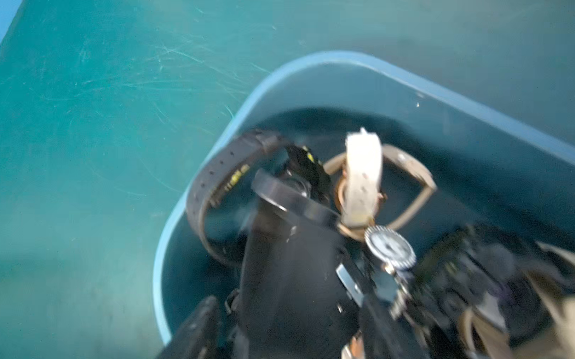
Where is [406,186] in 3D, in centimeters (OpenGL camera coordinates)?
(7.6, -0.4, -15.5)

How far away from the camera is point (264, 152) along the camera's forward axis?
0.366 ft

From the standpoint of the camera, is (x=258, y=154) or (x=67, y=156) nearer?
(x=258, y=154)

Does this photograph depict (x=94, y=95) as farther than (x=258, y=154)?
Yes

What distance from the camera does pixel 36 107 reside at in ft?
0.884

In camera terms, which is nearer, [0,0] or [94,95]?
[94,95]

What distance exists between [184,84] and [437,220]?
0.230 metres

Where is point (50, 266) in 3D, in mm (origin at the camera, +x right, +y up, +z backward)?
(-228, -78, -222)

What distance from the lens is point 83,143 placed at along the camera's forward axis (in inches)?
9.48

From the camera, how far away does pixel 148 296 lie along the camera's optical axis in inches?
7.52

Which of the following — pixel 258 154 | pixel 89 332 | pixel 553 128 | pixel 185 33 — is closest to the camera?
pixel 258 154

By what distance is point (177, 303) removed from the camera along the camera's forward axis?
11.7 cm

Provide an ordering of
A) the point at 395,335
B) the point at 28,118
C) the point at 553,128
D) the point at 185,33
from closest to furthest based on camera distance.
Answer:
the point at 395,335
the point at 553,128
the point at 185,33
the point at 28,118

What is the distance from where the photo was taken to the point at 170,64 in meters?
0.231

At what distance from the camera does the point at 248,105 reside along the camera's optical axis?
0.118m

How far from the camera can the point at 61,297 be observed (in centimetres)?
21.2

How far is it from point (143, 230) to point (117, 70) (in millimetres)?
165

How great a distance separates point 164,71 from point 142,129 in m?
0.057

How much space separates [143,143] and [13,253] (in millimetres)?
178

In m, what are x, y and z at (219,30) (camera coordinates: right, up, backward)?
(-0.064, 0.131, -0.224)

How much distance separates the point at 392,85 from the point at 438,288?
0.089 m

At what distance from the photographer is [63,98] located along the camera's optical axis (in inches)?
10.27

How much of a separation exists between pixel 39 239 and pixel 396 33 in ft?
1.212
